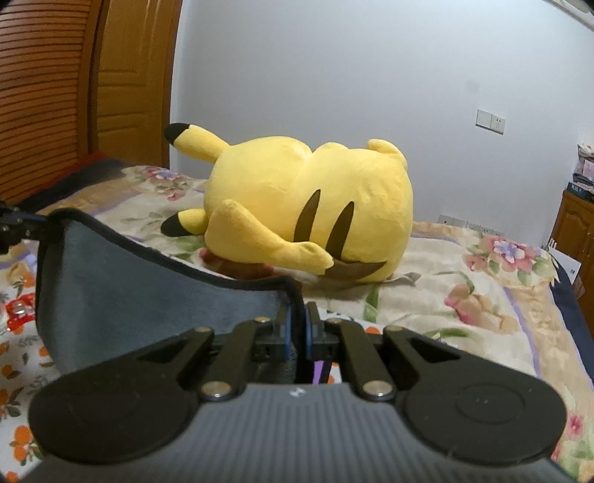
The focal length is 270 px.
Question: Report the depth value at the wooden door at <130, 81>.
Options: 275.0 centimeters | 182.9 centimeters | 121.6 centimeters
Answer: 121.6 centimeters

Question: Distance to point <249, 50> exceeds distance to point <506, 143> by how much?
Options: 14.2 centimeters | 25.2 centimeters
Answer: 25.2 centimeters

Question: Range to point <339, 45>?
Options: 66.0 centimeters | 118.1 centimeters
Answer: 118.1 centimeters

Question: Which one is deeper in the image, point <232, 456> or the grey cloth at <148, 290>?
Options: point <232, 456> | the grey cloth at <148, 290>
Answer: the grey cloth at <148, 290>

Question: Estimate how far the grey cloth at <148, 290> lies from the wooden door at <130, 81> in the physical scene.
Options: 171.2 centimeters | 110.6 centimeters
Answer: 171.2 centimeters

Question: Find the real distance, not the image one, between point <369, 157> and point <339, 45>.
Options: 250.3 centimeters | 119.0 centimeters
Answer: 119.0 centimeters

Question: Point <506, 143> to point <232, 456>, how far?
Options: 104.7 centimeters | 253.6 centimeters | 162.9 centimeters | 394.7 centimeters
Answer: 162.9 centimeters

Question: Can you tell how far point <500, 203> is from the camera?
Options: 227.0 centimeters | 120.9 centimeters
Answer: 120.9 centimeters

